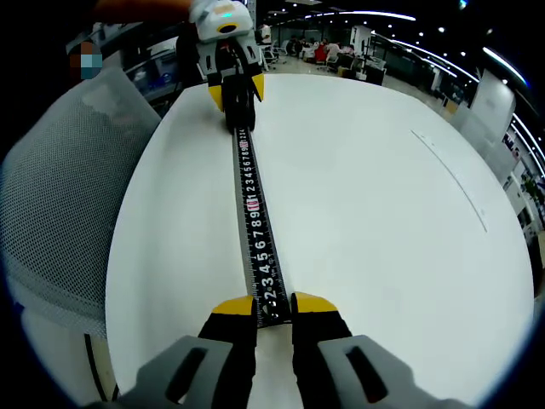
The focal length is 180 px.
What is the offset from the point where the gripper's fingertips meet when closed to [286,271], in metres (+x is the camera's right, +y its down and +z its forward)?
(0.005, -0.012, 0.016)

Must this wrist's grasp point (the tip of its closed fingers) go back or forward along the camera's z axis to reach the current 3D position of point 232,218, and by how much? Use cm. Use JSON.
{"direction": "forward", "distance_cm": 4.5}

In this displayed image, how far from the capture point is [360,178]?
8.16 inches

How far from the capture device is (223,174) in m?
0.21

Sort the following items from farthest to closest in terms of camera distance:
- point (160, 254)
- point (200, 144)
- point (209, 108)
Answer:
point (209, 108), point (200, 144), point (160, 254)

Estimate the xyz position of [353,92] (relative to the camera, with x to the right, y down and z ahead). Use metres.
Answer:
(0.251, -0.379, 0.446)

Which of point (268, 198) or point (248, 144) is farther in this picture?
point (248, 144)

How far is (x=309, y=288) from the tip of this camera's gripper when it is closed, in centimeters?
2.5

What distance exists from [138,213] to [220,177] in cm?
11.4

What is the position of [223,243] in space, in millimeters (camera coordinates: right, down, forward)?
(-47, 29, 156)

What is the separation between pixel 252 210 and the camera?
0.533ft

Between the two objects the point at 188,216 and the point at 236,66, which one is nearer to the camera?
the point at 188,216

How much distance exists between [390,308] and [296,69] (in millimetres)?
5008

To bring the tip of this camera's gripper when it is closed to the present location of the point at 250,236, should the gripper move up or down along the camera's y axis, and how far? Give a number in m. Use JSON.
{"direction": "up", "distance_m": 0.041}

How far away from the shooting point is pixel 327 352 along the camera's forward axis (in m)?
0.05

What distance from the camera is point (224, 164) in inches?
8.53

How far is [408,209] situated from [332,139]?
0.504 ft

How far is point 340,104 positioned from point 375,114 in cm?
9.1

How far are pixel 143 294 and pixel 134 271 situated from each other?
0.091 ft

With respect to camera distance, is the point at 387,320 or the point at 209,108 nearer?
the point at 387,320

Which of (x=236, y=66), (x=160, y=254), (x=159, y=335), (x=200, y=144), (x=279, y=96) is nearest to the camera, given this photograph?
(x=159, y=335)

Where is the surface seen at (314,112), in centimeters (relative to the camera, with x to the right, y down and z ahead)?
(7.8, -19.7, 31.5)

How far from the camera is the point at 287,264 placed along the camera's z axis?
0.14 m

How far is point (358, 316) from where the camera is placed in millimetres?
118

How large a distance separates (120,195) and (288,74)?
65.4 cm

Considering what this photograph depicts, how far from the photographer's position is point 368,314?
0.386ft

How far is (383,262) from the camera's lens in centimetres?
14.5
